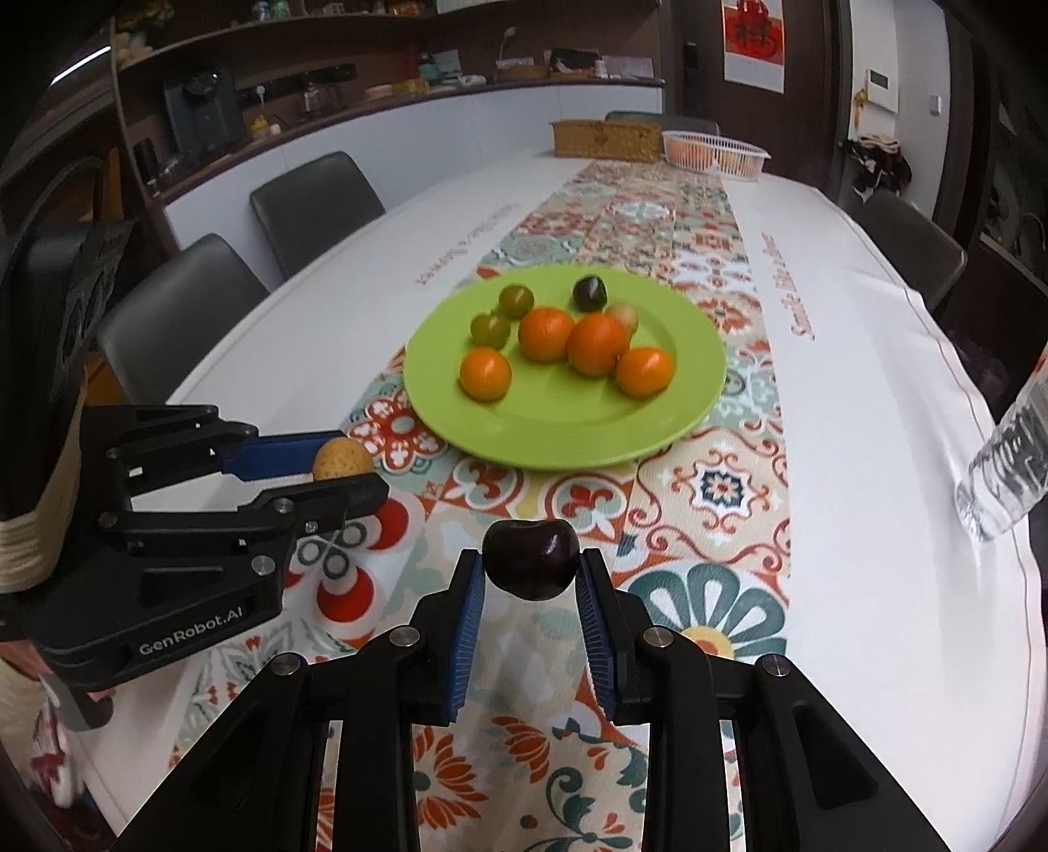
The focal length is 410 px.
Query: Destination is the wicker box at pixel x=595, y=140. Moving the dark fruit at pixel x=529, y=557 there: closer to the camera or farther from the camera?
Result: farther
Query: With the camera as the reference point, is the dark fruit at pixel x=529, y=557 closer or farther than the green plate at pixel x=558, y=418?
Result: closer
Query: Is the dark fruit at pixel x=529, y=557 narrow enough for a 3 in grip?
Result: Yes.
